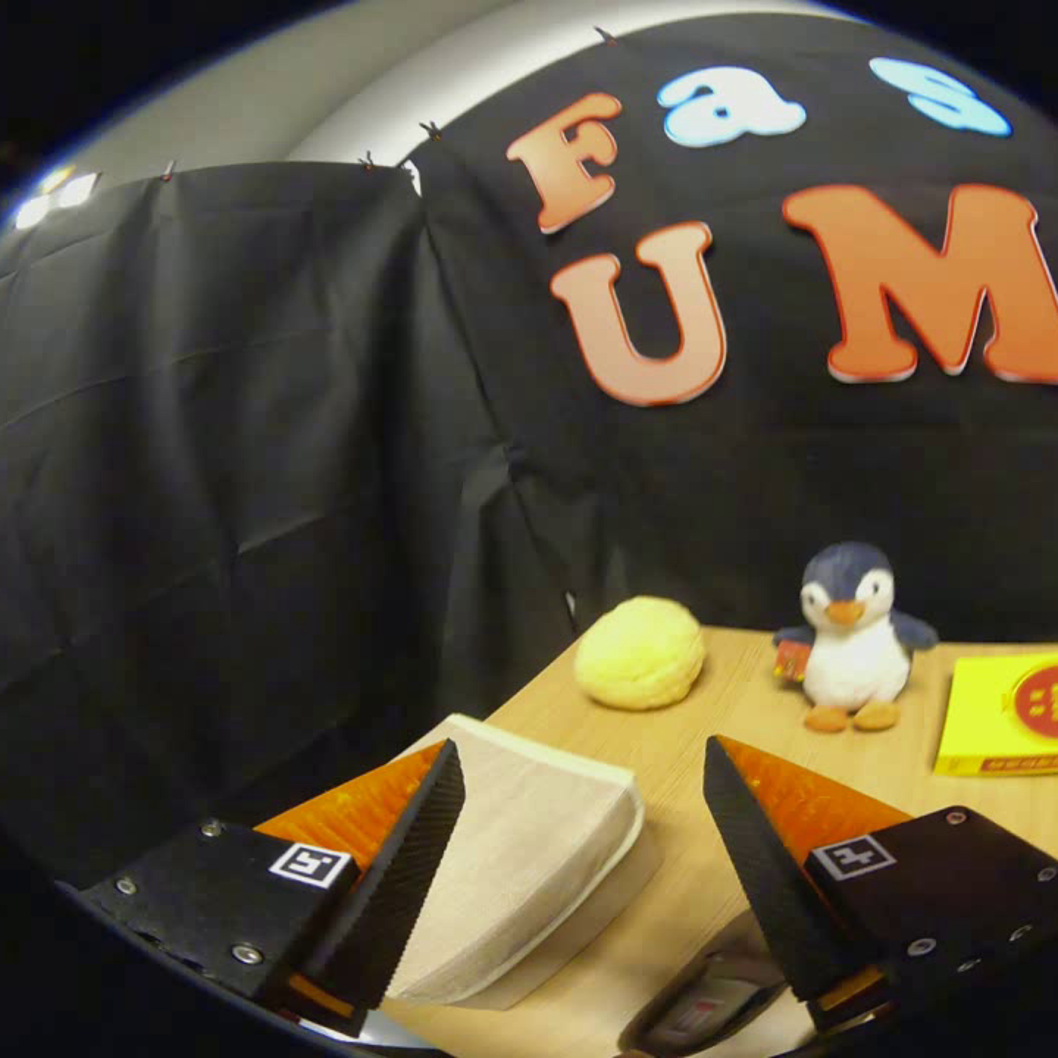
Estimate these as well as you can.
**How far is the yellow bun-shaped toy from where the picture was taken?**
588mm

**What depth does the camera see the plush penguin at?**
462mm

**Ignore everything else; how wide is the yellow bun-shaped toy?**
166mm

